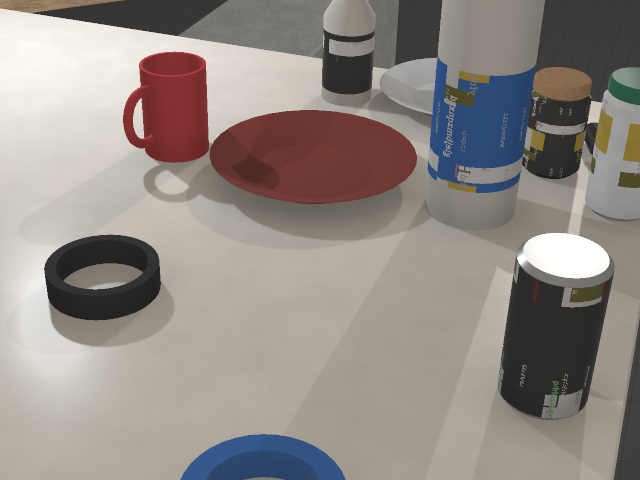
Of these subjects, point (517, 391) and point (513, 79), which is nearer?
point (517, 391)

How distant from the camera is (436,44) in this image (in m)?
3.478

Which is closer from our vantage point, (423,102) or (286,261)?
(286,261)

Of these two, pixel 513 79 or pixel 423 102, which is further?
pixel 423 102

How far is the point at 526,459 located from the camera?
700 mm

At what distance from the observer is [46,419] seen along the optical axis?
72.2cm

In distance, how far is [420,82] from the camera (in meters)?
1.249

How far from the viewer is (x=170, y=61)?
1074mm

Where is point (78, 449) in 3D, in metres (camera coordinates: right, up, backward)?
(-0.165, -0.143, -0.697)

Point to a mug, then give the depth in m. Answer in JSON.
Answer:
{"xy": [171, 107], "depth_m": 1.032}

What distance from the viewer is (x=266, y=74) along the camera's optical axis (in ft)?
4.185

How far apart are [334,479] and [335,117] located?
21.79 inches

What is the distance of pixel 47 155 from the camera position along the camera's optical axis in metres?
1.072

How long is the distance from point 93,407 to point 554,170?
541mm

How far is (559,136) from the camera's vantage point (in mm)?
1022

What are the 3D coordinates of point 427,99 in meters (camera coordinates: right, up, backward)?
(0.127, 0.166, -1.211)

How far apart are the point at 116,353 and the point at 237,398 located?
0.109 m

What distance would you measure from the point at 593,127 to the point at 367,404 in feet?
1.671
